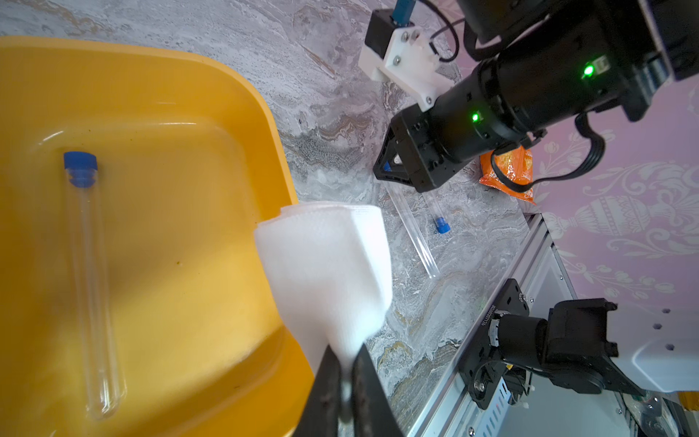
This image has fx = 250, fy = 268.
Starting at the middle of the photo, does the path to the yellow tray at column 173, row 122 head away from or towards the left border?

Towards

Rotate this picture by 180°. Which side is the blue cap at column 442, row 226 on relative to the test tube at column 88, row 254, right or left?

Left

Viewing this image upside down (turned, not mirrored), which side of the blue cap at column 442, row 226 is the test tube on, right or left?

Right

In a re-render with exponential distance fog, which would show weaker contrast, the blue cap at column 442, row 226 or the test tube?

The blue cap

Imagine walking toward the camera from a point far beyond both objects along its line of sight. Which would you reach first, the blue cap at column 442, row 226 or the test tube?

The blue cap

